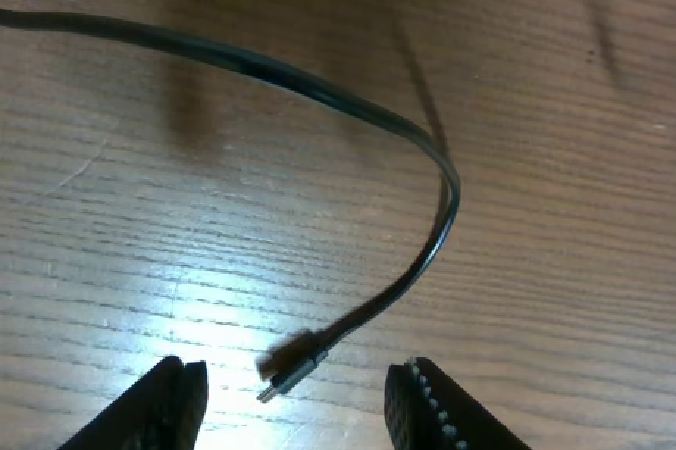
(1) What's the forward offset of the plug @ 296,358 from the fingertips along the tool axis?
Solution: roughly 5.7 cm
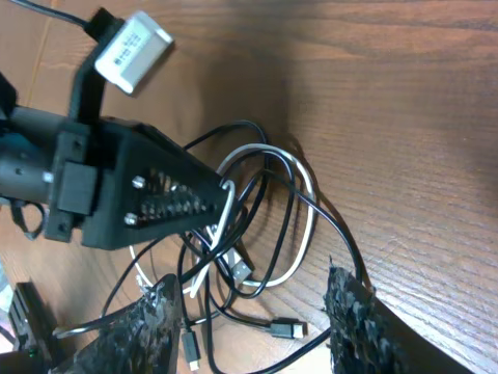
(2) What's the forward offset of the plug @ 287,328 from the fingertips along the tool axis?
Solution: roughly 8.1 cm
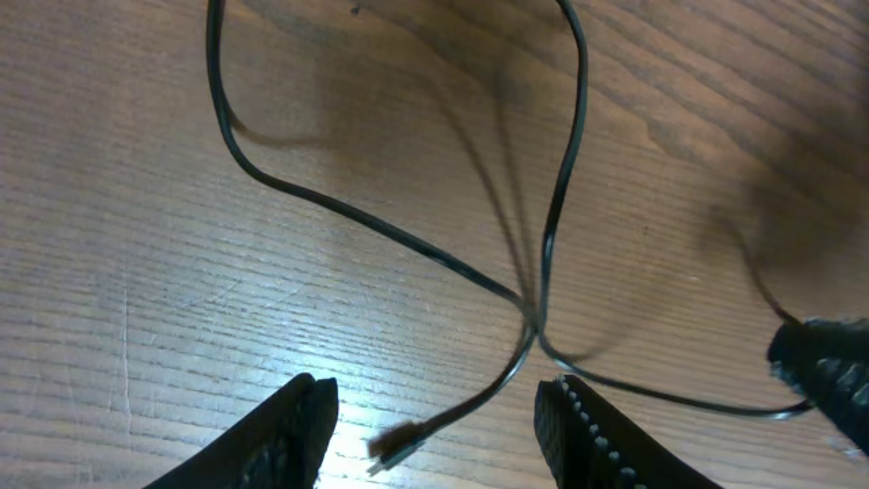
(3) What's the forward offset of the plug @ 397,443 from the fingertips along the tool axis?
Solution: roughly 6.7 cm
